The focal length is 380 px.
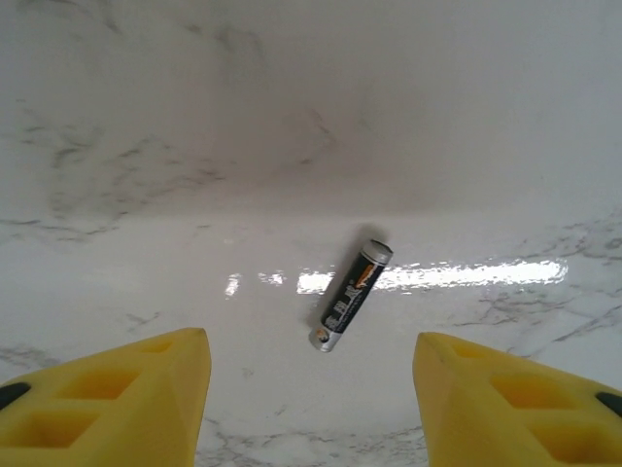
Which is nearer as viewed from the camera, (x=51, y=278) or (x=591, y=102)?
(x=591, y=102)

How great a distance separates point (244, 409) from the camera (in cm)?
15.5

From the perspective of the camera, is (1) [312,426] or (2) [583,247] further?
(1) [312,426]

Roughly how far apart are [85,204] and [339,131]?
0.08 m

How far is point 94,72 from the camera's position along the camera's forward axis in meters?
0.11

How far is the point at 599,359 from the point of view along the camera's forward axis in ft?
0.47

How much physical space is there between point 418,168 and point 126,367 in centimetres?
9.3

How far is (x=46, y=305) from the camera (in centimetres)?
13.6

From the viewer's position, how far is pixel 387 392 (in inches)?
5.96

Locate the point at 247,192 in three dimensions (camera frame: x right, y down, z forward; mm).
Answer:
(-19, -12, 119)

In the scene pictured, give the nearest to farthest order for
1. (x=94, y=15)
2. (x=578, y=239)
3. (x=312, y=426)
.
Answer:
(x=94, y=15)
(x=578, y=239)
(x=312, y=426)

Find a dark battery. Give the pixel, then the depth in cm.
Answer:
(352, 296), 12.4 cm

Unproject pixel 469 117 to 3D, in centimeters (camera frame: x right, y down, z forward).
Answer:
(4.7, -3.3, 11.0)

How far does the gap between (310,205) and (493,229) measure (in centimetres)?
6.0

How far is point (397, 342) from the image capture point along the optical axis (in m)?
0.14

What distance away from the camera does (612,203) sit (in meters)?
0.12

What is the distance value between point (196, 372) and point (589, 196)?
0.416ft

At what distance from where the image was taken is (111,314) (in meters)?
0.14
